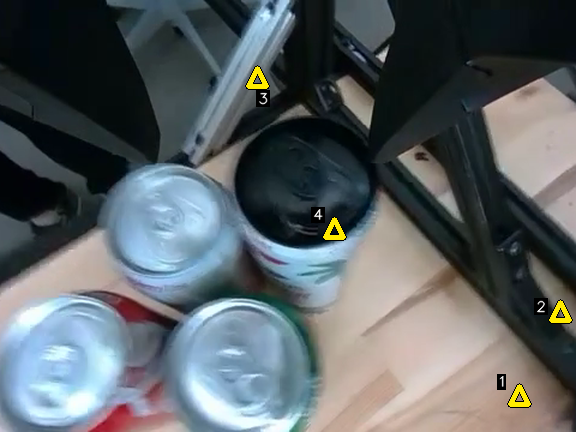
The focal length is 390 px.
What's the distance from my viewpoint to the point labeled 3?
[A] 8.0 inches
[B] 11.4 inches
[B]
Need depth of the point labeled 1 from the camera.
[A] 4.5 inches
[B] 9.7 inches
[B]
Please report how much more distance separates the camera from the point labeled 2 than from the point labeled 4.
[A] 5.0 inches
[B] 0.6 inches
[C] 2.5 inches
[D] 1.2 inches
[A]
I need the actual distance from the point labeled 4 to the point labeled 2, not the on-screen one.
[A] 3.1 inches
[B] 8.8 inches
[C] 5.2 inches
[B]
